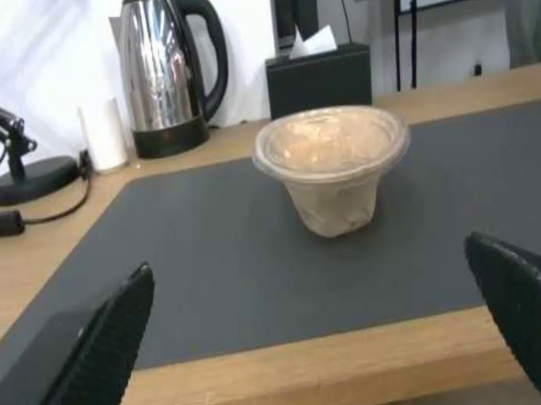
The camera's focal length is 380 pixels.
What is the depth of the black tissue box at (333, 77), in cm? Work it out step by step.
Physical size ~ 19.7 cm
Edge pixels: (268, 88), (370, 72)
Apparent size = sqrt((370 - 268)**2 + (88 - 72)**2) = 103 px
Depth = focal length * physical size / apparent size = 380 * 19.7 / 103 = 72.7 cm
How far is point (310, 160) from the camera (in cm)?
44.6
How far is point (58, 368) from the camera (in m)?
0.076
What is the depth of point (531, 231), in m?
0.309
